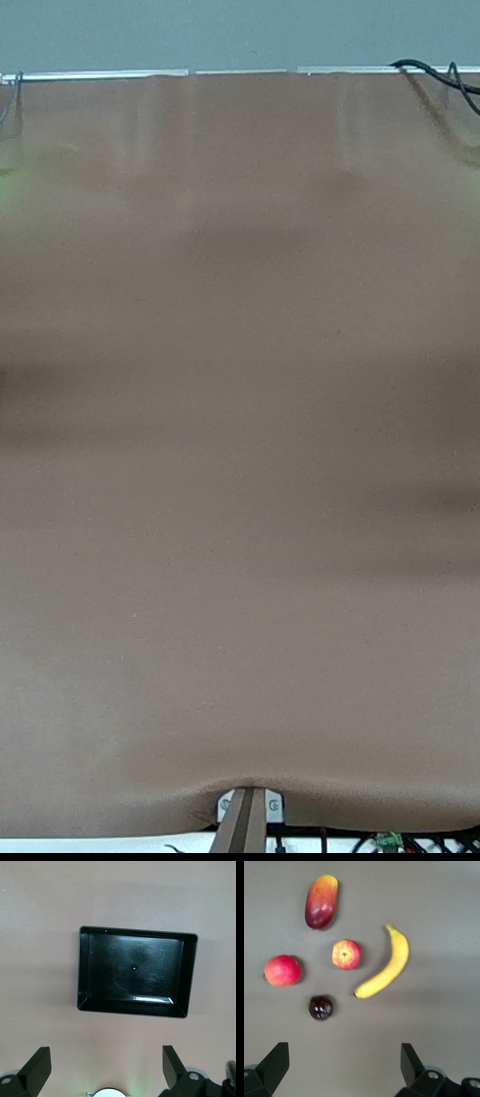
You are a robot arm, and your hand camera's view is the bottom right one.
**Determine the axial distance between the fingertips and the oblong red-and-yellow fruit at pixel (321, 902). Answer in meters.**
0.262

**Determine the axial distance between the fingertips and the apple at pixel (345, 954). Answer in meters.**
0.259

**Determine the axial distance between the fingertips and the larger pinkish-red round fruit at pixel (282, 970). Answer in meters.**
0.265

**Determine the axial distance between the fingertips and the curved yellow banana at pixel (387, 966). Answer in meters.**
0.289

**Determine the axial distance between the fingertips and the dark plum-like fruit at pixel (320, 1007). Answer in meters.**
0.283

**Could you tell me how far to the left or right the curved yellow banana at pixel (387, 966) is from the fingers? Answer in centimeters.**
right: 8.1

